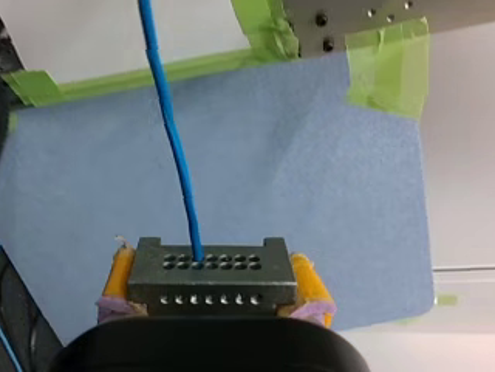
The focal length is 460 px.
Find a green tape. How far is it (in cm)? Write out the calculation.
Location: (387, 50)
Opposite edges: (387, 28), (387, 110)
Span in the image = 110 - 28 = 82 px
Real span ≈ 7.4 cm
Depth = focal length * real span / span in the image = 460 * 7.4 / 82 = 41.5 cm
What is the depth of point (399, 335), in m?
1.05
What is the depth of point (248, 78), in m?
0.60
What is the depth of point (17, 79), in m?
0.56
